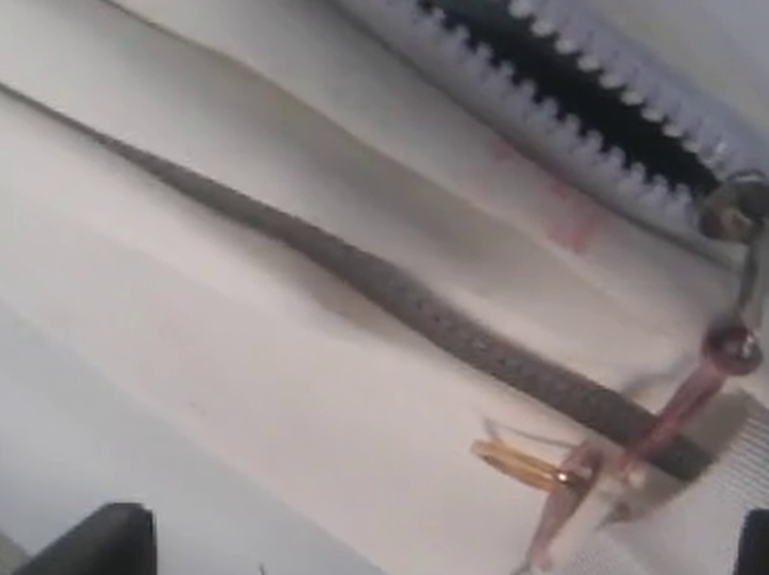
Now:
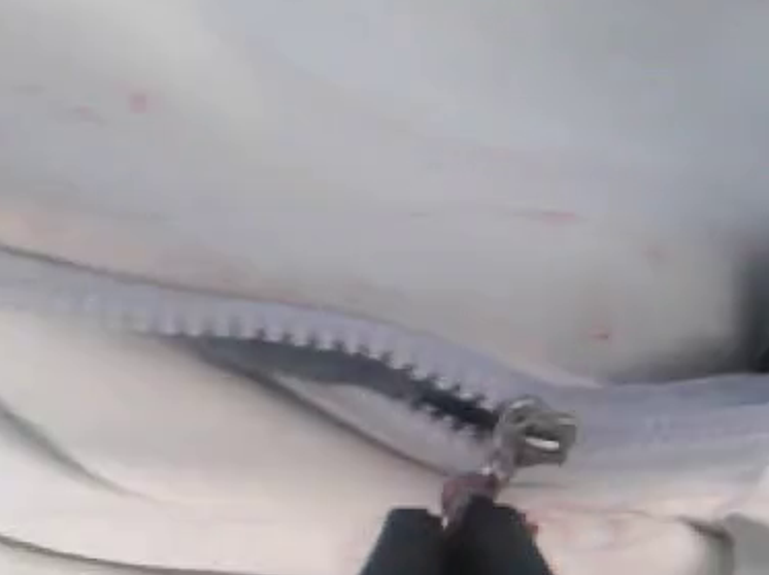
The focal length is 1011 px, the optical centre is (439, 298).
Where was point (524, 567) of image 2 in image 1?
on the gripper
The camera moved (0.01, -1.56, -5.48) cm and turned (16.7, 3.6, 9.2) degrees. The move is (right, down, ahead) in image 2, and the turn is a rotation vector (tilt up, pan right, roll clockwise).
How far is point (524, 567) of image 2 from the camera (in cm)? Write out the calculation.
In image 1: it moves with the camera, so can't triangulate
Depth ≈ 9.9 cm
